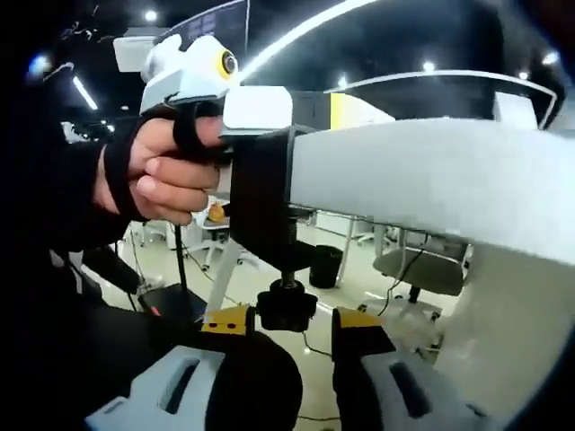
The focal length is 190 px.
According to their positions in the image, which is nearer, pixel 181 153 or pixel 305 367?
pixel 181 153

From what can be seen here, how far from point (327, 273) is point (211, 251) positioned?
1.031m

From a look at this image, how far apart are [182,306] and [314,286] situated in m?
0.977

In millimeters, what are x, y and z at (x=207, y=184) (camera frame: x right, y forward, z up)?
(-60, 118, 21)

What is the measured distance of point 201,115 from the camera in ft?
0.290

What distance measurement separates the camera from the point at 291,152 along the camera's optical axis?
0.064 m

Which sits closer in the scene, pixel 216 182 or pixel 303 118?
pixel 303 118

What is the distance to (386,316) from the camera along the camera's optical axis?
939 millimetres

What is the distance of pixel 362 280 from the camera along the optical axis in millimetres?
1520

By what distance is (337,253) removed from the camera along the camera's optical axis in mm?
1434

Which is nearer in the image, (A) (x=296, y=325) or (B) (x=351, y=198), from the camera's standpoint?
(B) (x=351, y=198)

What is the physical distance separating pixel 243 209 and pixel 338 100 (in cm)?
7.3

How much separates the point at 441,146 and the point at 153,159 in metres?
0.138

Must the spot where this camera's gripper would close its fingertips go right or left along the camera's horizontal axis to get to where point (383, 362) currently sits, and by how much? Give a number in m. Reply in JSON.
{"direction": "right", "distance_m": 0.020}

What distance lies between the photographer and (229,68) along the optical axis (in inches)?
4.23

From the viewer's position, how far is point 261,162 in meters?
0.076

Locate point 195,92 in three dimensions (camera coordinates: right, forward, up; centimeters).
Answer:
(-5.8, 8.1, 7.1)

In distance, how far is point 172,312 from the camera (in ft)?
2.541

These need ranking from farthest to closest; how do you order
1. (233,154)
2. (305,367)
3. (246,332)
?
(305,367)
(233,154)
(246,332)

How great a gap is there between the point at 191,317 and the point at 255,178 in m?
1.038

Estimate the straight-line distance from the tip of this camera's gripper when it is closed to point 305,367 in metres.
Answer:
0.807

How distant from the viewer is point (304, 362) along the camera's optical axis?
67.5 cm

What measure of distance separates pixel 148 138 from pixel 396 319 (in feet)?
4.156

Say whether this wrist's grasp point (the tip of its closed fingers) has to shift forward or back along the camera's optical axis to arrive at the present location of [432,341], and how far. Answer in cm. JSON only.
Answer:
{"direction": "forward", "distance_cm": 54.2}

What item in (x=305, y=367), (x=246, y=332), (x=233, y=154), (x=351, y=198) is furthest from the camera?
(x=305, y=367)

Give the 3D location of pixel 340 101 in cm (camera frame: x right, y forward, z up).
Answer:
(2.3, 8.1, 5.7)

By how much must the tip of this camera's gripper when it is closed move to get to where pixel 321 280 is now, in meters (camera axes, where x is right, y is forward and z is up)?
(0.187, 1.283, -0.451)
